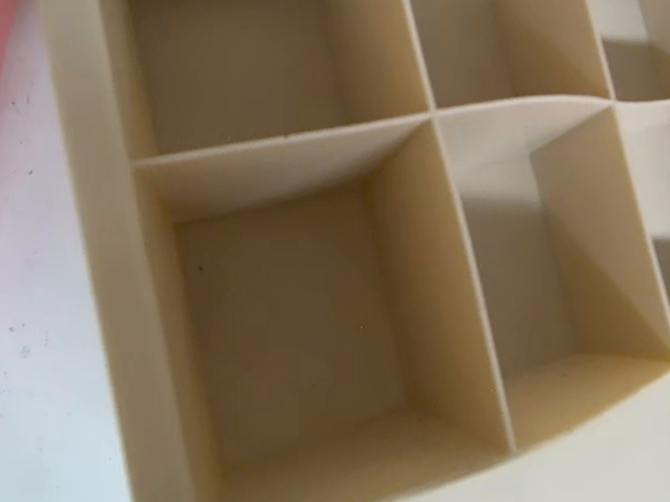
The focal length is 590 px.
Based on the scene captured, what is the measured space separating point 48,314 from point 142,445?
0.296m

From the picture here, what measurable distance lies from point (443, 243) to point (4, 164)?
321mm

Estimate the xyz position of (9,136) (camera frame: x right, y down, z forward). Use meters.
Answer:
(-0.184, -0.062, 0.350)

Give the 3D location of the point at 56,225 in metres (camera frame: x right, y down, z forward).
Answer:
(-0.157, -0.014, 0.349)

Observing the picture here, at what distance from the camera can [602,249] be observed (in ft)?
0.438

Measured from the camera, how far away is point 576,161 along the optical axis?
135 mm

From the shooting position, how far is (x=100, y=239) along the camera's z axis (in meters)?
0.082

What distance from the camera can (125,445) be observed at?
0.261 feet

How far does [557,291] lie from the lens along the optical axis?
148 mm

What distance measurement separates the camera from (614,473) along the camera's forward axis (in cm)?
14.6

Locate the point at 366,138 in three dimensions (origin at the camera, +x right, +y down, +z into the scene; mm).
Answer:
(6, -18, 99)

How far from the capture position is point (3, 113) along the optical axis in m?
0.351

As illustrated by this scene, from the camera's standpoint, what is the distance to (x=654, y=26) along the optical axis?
0.160m

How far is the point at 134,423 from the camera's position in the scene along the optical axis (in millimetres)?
80

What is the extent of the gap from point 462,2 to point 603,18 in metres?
0.044
